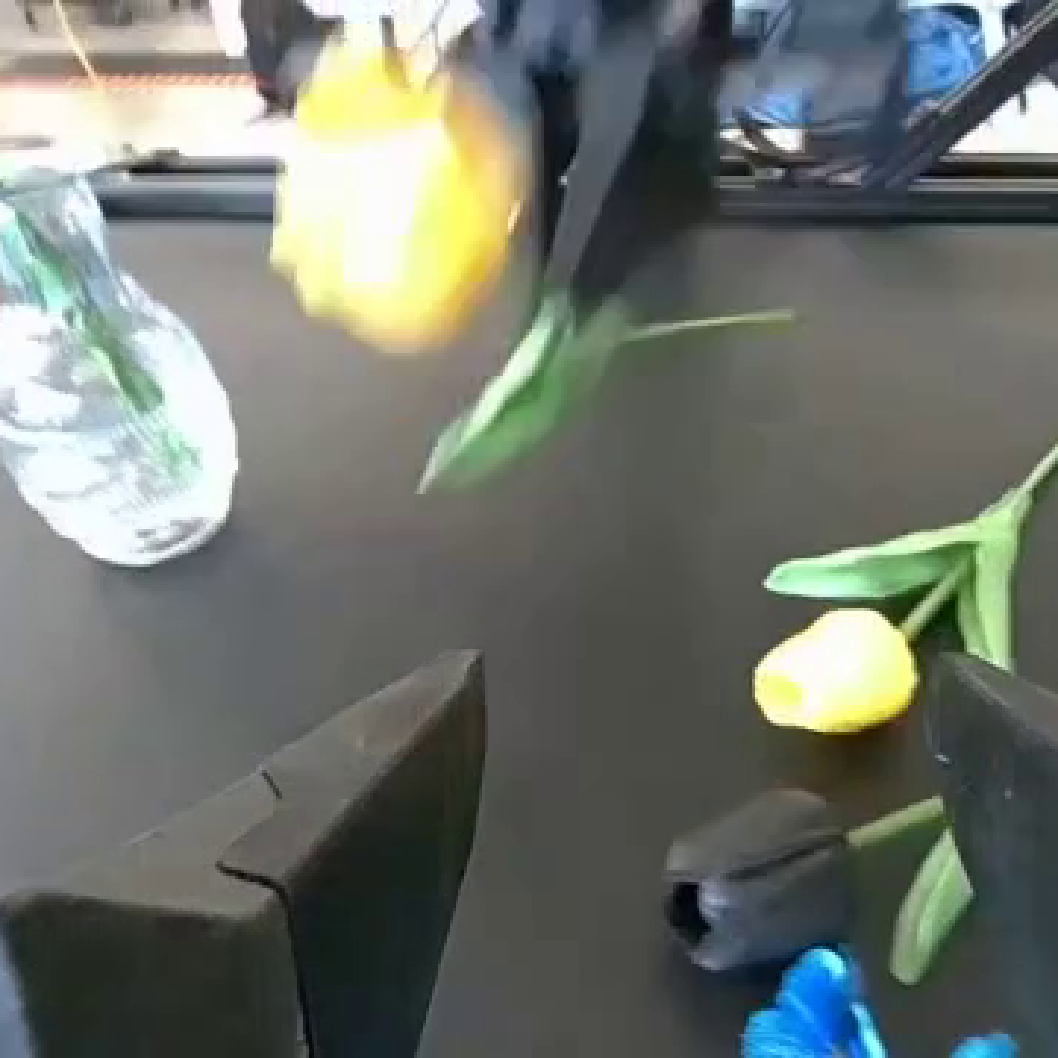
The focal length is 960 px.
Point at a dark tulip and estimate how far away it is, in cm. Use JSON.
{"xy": [759, 865], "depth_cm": 20.6}
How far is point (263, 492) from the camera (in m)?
0.367
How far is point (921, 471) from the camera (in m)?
0.366
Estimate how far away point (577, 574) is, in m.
0.325
